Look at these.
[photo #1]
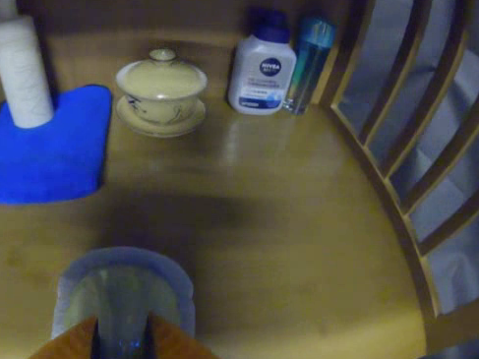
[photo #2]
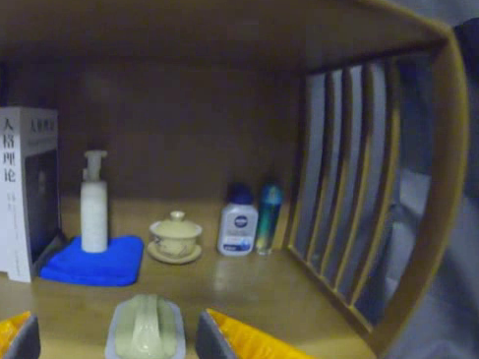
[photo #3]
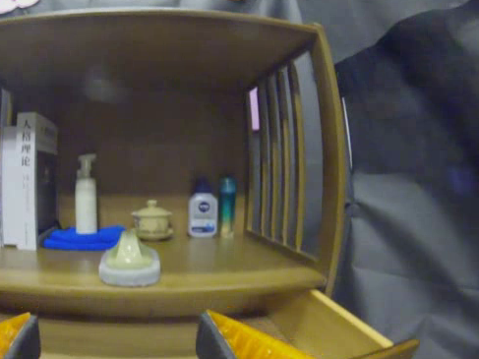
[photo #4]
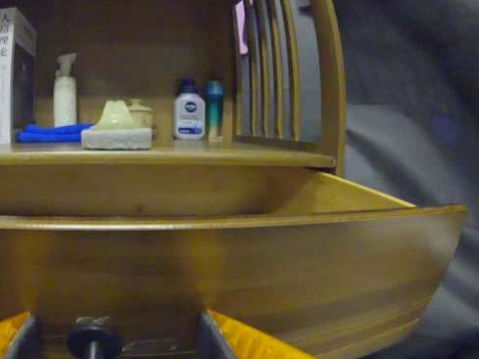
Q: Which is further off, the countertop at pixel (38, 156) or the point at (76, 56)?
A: I think the point at (76, 56).
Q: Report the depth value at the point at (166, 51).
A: 614 mm.
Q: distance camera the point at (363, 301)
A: Around 196 mm.
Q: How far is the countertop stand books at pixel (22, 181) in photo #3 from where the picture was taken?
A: 439 mm, roughly.
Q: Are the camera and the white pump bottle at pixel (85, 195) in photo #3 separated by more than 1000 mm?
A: no
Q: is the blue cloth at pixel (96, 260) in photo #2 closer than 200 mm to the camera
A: no
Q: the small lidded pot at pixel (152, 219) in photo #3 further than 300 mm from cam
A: yes
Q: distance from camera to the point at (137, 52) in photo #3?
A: 457 mm.
